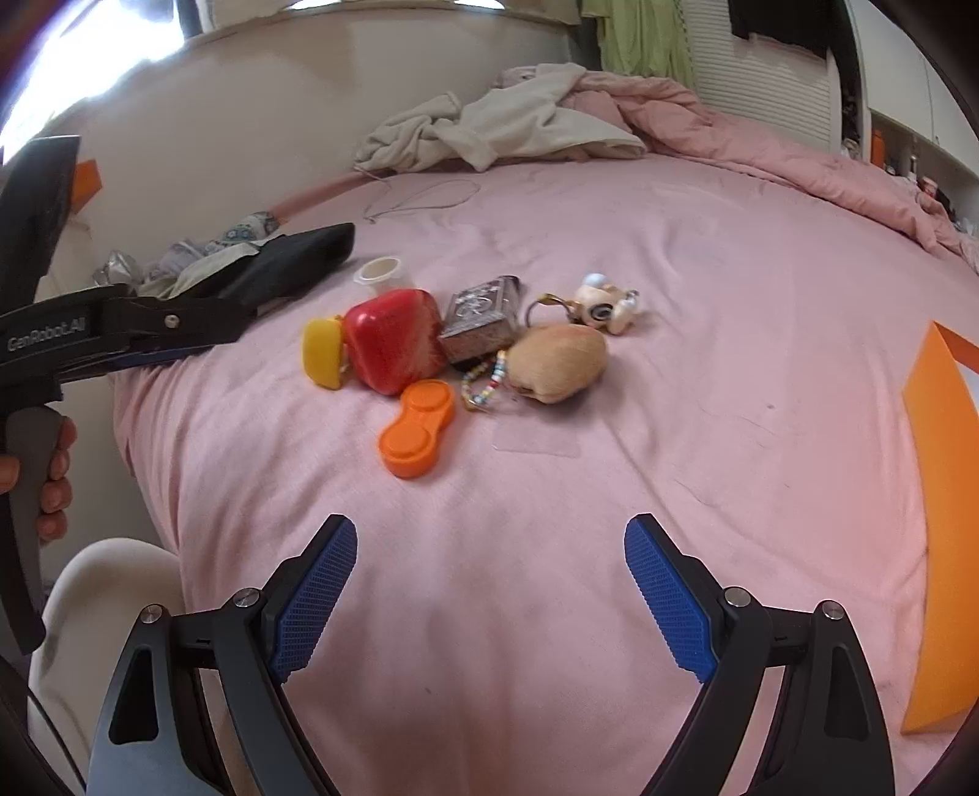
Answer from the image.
Order the white tape roll at [380, 272] and the tan plush at [560, 362] by distance to the camera: which is closest?
Answer:
The tan plush
Jaw opening for the silver card box at [483, 315] (mm)?
Answer:
52 millimeters
Find the distance between the small figure keychain at [603, 305] and the camera. Answer in mm.
Answer:
219 millimeters
